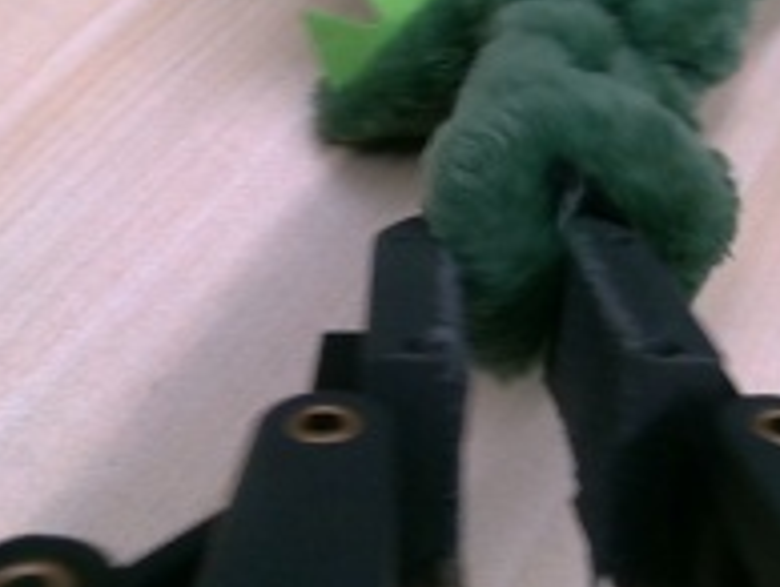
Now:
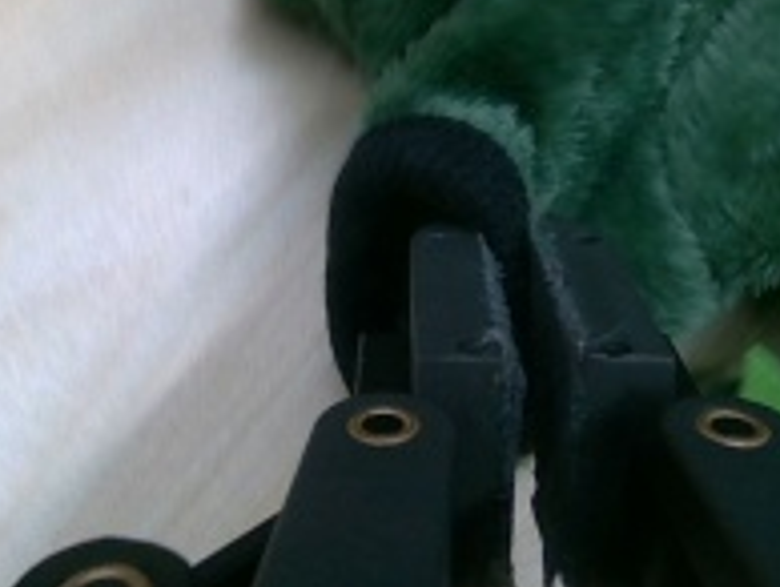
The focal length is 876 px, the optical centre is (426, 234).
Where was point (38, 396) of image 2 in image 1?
out of view
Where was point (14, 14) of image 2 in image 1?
out of view
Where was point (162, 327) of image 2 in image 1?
out of view
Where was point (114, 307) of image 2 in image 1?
out of view
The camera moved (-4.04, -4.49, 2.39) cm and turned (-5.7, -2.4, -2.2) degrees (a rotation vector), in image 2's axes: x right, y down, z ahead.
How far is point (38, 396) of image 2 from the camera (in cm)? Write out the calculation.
In image 1: out of view, so can't triangulate
Depth ≈ 12.2 cm
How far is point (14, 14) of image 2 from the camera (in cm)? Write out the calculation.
In image 1: out of view, so can't triangulate
Depth ≈ 14.3 cm
